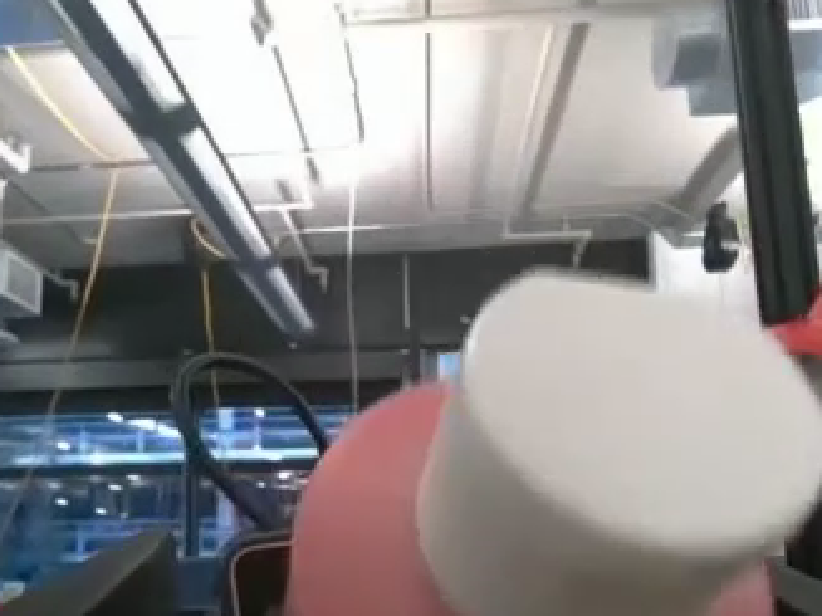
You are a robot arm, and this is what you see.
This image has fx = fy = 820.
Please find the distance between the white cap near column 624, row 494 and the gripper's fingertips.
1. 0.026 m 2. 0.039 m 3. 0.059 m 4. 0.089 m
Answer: 3
